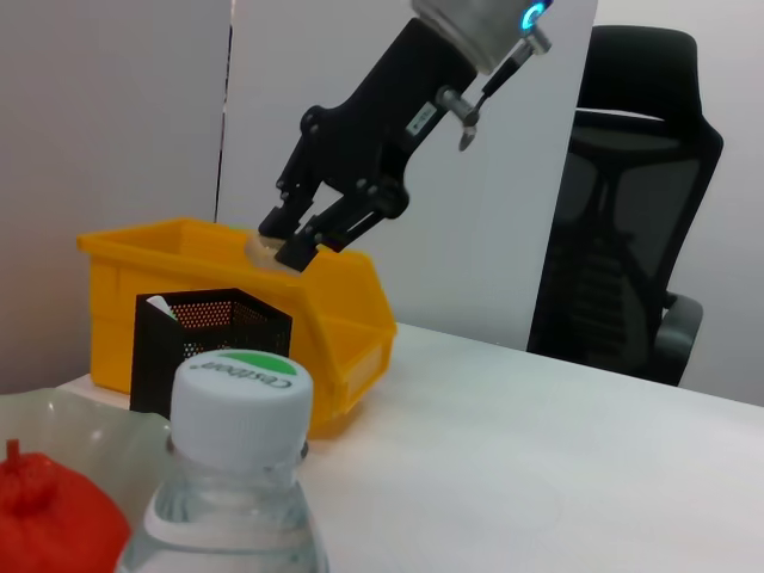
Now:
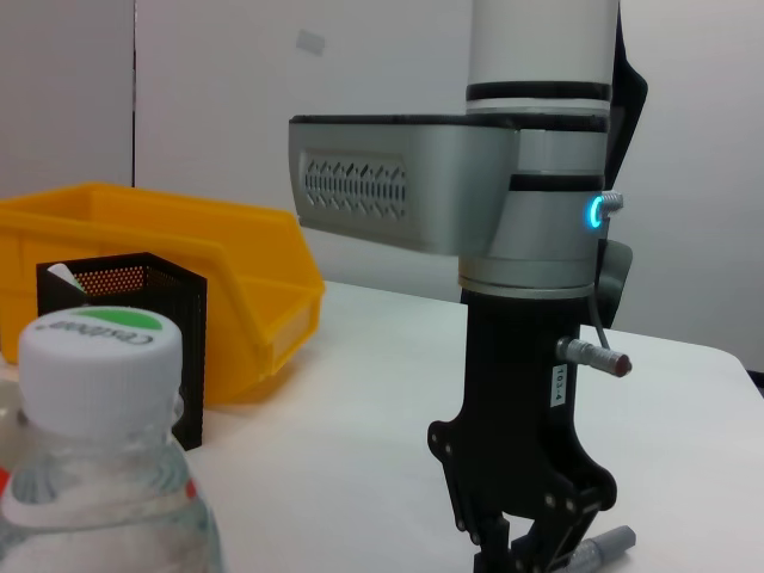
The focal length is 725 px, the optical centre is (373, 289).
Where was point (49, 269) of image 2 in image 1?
[148, 300]
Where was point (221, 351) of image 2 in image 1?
hidden
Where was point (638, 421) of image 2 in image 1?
[712, 486]
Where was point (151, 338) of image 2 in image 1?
[289, 383]
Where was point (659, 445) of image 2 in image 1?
[734, 512]
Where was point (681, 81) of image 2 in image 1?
[758, 137]
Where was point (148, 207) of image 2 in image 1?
[234, 243]
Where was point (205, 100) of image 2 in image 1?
[289, 143]
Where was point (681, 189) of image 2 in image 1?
[755, 245]
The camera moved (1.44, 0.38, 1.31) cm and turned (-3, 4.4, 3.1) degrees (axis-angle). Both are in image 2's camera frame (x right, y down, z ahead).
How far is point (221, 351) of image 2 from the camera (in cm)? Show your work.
Match in image 1: hidden, so can't triangulate
Depth ~ 49.0 cm
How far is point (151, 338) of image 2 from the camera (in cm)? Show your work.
Match in image 1: (289, 383)
Lens distortion: small
Corrected for the turn = (289, 383) rotated by (3, -4.4, -3.1) degrees = (237, 351)
Parallax in x = 237 - 151 = 86 px
Pixels from centre = 237 - 373 = -136 px
Depth = (focal length * move right - pixels from centre * move ahead) / parallax = (725 * 1.44 - (-136) * 1.31) / 86 = (1044 - (-178.16)) / 86 = 1222.16 / 86 = 14.2 cm
